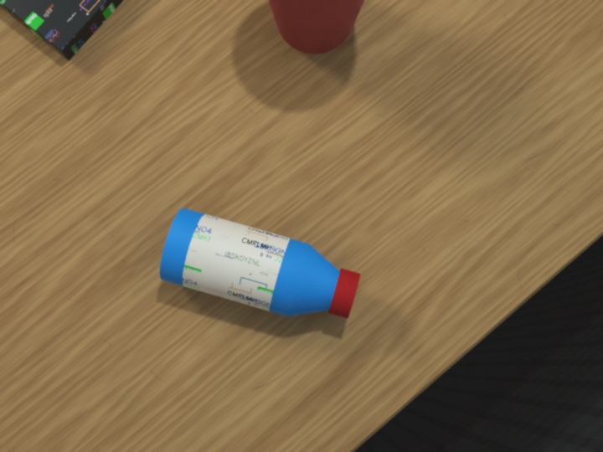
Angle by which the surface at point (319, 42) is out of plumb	6°
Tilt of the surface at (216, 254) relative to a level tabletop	3°
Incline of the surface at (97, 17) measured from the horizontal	89°
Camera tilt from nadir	10°
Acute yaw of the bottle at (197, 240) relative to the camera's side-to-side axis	16°
